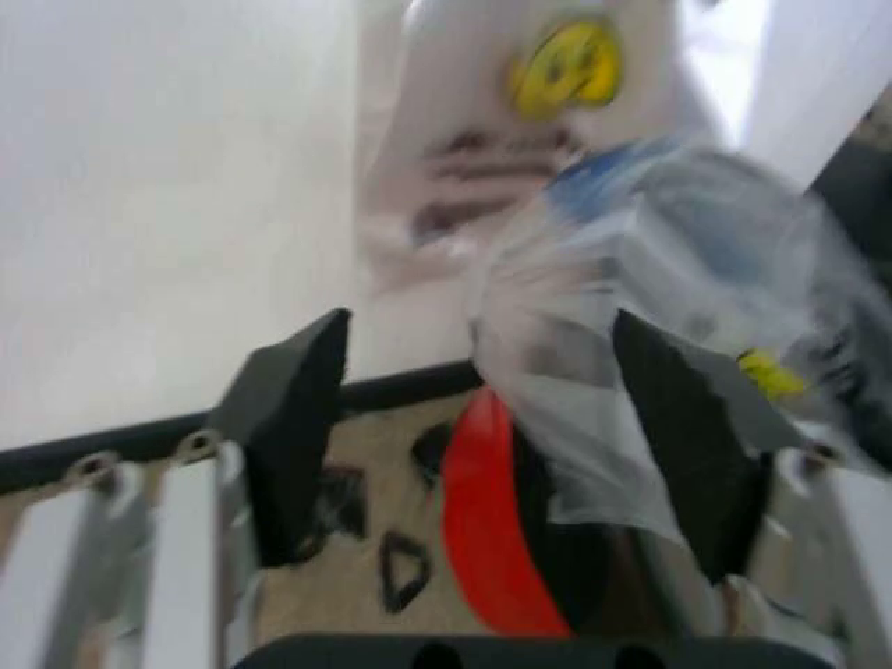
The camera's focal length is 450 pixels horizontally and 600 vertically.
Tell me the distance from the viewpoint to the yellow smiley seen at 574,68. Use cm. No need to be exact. 35 centimeters
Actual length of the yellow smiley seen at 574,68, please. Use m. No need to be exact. 0.09 meters
